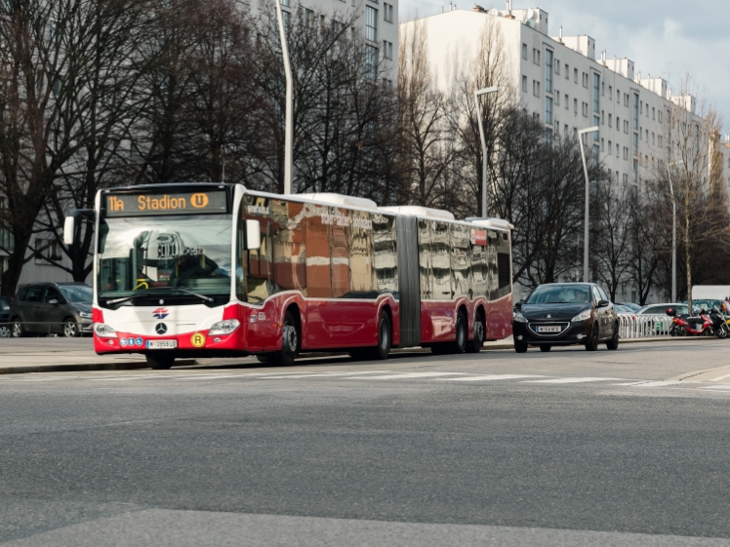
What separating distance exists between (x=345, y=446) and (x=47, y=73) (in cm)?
3459

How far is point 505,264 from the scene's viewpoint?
33.9m

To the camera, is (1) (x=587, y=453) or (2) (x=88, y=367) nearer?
(1) (x=587, y=453)

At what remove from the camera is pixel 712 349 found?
3439 centimetres

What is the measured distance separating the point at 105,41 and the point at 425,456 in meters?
35.0

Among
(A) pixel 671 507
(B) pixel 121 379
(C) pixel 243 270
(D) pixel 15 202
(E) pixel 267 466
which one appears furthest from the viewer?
(D) pixel 15 202

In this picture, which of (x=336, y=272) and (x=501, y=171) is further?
(x=501, y=171)

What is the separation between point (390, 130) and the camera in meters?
49.2

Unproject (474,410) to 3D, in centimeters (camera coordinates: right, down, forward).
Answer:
(105, 131, 1258)

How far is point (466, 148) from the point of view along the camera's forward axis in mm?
65480

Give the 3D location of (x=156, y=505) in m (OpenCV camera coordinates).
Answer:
(-1.04, 1.17, 6.57)

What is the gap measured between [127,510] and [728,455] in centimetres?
454

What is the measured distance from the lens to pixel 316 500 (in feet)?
22.3

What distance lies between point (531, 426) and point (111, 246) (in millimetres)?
11907

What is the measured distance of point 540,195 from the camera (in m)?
68.7

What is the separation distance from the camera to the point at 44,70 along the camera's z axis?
41.3m

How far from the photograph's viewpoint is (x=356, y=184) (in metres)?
48.5

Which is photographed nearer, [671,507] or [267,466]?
[671,507]

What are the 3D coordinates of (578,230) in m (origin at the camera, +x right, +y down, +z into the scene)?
(11.39, -2.29, 70.35)

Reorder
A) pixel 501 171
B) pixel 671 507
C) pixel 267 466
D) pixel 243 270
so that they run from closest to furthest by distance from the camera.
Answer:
1. pixel 671 507
2. pixel 267 466
3. pixel 243 270
4. pixel 501 171

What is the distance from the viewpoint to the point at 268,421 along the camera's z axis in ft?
35.8

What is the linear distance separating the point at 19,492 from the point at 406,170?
43466 mm

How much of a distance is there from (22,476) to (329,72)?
40993mm
